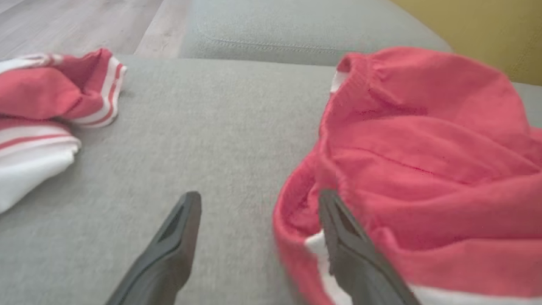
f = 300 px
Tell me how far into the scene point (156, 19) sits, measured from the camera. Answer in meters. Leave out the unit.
1.529
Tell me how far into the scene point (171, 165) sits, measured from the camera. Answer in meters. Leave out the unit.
0.198
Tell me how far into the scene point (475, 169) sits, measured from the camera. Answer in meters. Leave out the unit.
0.201
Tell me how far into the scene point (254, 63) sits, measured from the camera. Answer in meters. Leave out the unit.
0.360
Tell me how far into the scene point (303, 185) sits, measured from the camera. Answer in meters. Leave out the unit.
0.186
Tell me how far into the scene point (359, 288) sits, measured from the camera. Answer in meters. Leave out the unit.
0.074
